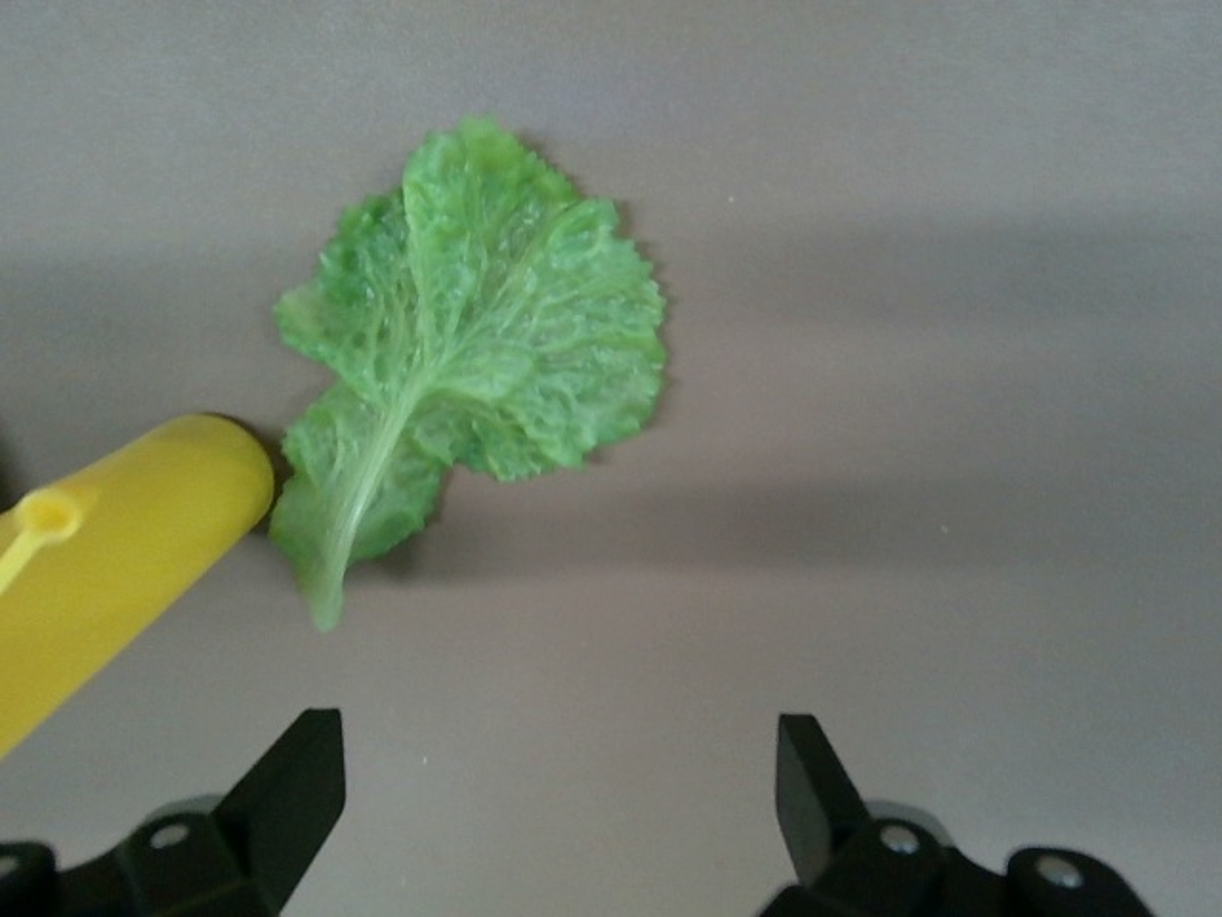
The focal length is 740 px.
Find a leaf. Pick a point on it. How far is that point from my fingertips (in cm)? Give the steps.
Where the fingertips would meet: pixel (567, 731), depth: about 16.4 cm
Leaf: pixel (480, 352), depth: about 23.9 cm
Forward = object depth - fingertip depth = 23.9 - 16.4 = 7.5 cm
Right of the fingertips: about -3.3 cm
Down from the fingertips: about -9.5 cm
Distance = sqrt(forward^2 + right^2 + down^2) = sqrt(7.5^2 + (-3.3)^2 + (-9.5)^2) = 12.5 cm
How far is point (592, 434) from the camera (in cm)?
25.3
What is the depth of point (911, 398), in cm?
25.9
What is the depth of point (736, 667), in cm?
30.7
